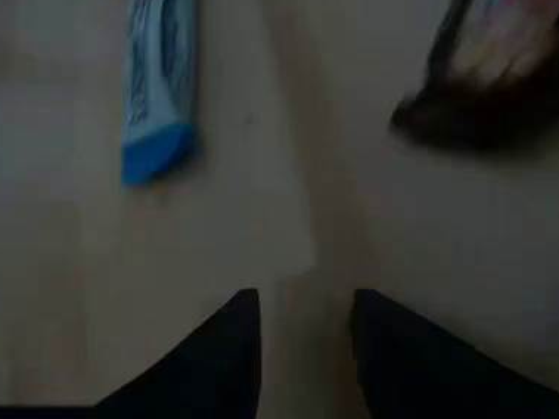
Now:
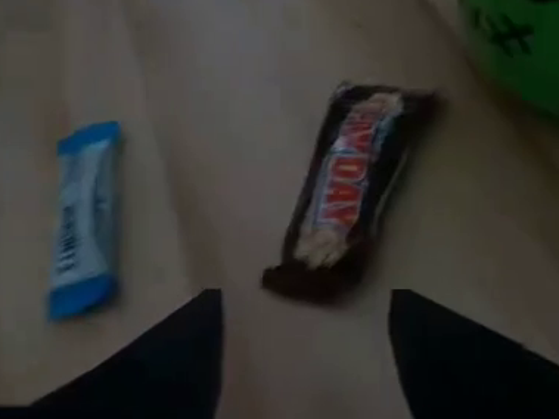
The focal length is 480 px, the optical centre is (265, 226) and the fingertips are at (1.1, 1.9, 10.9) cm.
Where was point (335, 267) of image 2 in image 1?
[528, 80]
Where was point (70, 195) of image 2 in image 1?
[138, 25]
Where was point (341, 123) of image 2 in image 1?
out of view
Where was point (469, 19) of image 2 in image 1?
out of view
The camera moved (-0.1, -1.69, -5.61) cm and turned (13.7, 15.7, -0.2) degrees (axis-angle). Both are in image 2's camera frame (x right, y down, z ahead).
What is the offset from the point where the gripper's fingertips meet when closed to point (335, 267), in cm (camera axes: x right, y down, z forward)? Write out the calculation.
In image 1: (528, 80)
Lens distortion: small
Corrected for the turn = (528, 80) rotated by (-13.7, -15.7, 0.2) degrees = (369, 208)
Parallax in y = 208 − 267 = -59 px
Pixels from centre = 208 − 226 = -18 px
Depth = (focal length × move down − pixels from centre × move ahead) ÷ parallax = (480 × (-1.69) − (-18) × (-5.61)) ÷ (-59) = (-811.2 − 100.98) ÷ (-59) = -912.18 ÷ (-59) = 15.5 cm
Right of the camera = (x − centre x) × depth ÷ focal length = (335 − 265) × 15.5 ÷ 480 = 2.3 cm
Down from the camera = (y − centre y) × depth ÷ focal length = (267 − 226) × 15.5 ÷ 480 = 1.3 cm
Offset = (right, down, depth) − fingertips = (2.3, 1.3, 15.5) − (1.1, 1.9, 10.9) = (1.2, -0.6, 4.6) cm
Would closing now pinch that exact spot? no
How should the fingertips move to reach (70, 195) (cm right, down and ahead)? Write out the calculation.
In image 1: (138, 25)
Lens distortion: small
Corrected for the turn = (138, 25) rotated by (-13.7, -15.7, 0.2) degrees = (-2, 135)
Parallax in x = -2 − 70 = -72 px
Pixels from centre = -2 − 265 = -267 px
Depth = (focal length × move right − pixels from centre × move ahead) ÷ parallax = (480 × (-0.1) − (-267) × (-5.61)) ÷ (-72) = (-48 − 1497.87) ÷ (-72) = -1545.87 ÷ (-72) = 21.5 cm
Right of the camera = (x − centre x) × depth ÷ focal length = (70 − 265) × 21.5 ÷ 480 = -8.7 cm
Down from the camera = (y − centre y) × depth ÷ focal length = (195 − 226) × 21.5 ÷ 480 = -1.4 cm
Offset = (right, down, depth) − fingertips = (-8.7, -1.4, 21.5) − (1.1, 1.9, 10.9) = (-9.8, -3.3, 10.6) cm
Would closing now pinch that exact spot? no
